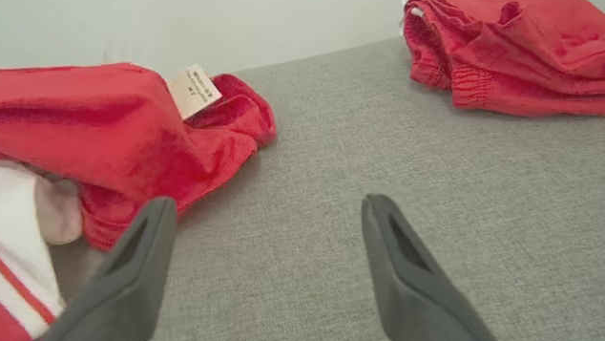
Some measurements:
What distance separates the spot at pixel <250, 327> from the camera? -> about 18.8 centimeters
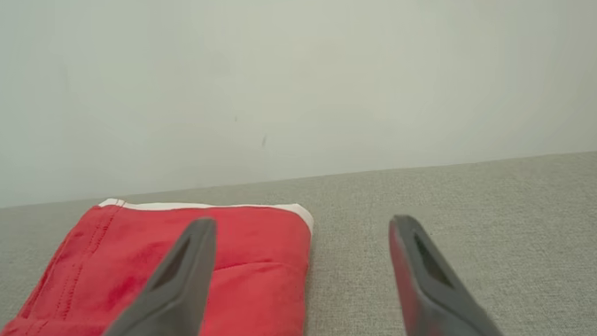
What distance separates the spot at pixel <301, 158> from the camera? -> about 64.9 centimeters
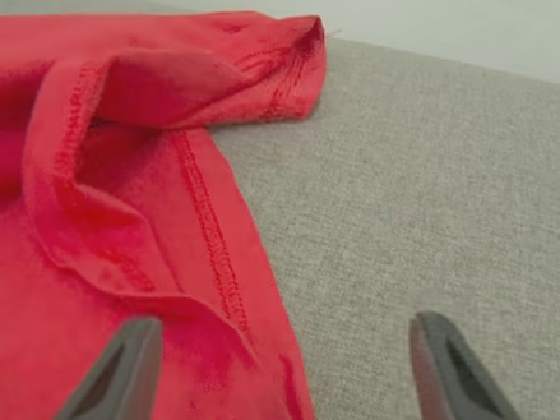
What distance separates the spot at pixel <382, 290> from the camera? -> about 19.6 centimeters
